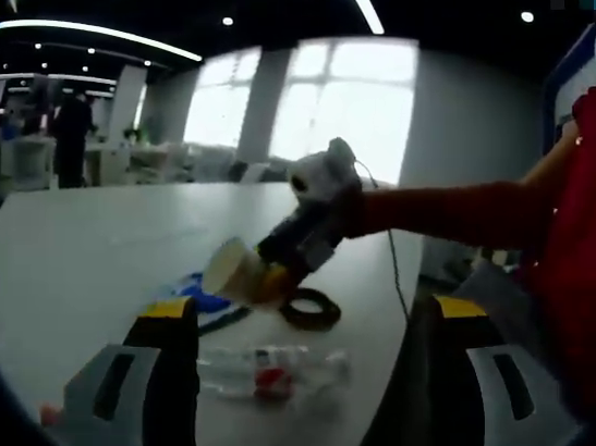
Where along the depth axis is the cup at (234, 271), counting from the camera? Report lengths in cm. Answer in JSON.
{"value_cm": 21.4}
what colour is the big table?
the table is white.
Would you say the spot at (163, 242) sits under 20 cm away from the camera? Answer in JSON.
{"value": false}
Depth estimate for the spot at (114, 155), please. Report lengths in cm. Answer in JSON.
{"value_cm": 219.6}
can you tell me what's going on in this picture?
someone's outstretched arm is holding a gripper device with a pale cup at its end over a table with a few items on it, in a big room with bright windows.
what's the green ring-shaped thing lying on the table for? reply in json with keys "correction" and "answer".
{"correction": "the ring-shaped thing on the table is black, not green", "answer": "it looks like a roll of tape, but its use isn't clear from the photo"}
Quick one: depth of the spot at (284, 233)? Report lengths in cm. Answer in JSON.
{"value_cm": 29.8}
